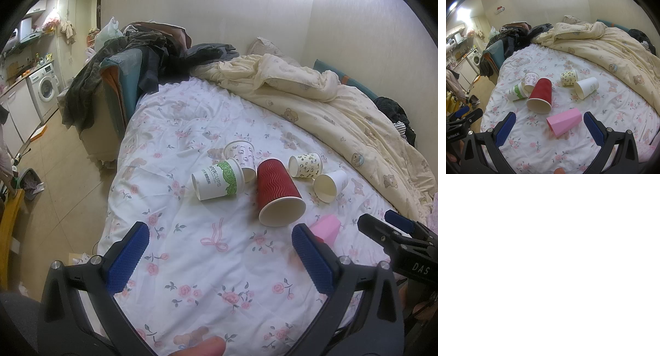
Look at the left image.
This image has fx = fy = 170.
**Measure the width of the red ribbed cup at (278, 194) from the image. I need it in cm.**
Approx. 7.9 cm.

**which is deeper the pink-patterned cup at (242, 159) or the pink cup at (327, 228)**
The pink-patterned cup.

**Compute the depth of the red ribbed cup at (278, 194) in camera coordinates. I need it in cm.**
Approx. 26.1 cm.

